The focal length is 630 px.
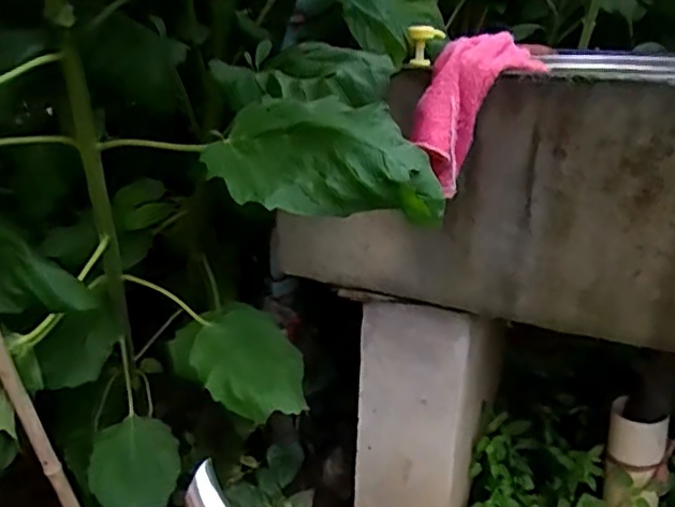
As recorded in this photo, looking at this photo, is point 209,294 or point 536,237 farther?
point 209,294

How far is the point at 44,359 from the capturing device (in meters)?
0.692

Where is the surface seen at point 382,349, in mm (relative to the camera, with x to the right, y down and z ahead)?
(54, 115, 753)

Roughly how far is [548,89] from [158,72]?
1.253ft

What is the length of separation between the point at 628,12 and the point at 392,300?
891mm

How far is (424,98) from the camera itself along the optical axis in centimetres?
59.1

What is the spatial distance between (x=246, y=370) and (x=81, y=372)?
194mm

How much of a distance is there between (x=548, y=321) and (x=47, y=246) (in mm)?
551

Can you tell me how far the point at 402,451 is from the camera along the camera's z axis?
77.1 centimetres

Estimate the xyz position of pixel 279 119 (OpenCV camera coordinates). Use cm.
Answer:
(-4.9, -11.3, 53.6)

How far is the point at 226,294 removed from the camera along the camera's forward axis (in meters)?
1.017

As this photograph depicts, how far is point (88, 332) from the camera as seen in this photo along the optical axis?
71.3 centimetres

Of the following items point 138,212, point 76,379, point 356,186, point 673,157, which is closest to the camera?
point 356,186

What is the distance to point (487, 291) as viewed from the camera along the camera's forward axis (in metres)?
0.669

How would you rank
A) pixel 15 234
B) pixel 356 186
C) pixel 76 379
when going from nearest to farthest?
1. pixel 356 186
2. pixel 15 234
3. pixel 76 379

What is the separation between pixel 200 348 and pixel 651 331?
1.525 feet

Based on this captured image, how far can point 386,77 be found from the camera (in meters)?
0.621

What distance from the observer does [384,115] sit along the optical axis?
0.516 metres

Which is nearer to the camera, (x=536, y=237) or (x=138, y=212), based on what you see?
(x=536, y=237)

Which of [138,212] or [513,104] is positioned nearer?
[513,104]

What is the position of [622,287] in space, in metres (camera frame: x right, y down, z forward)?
(0.275, 0.033, 0.607)

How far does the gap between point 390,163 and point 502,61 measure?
221 mm

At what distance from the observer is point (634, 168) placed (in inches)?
22.32
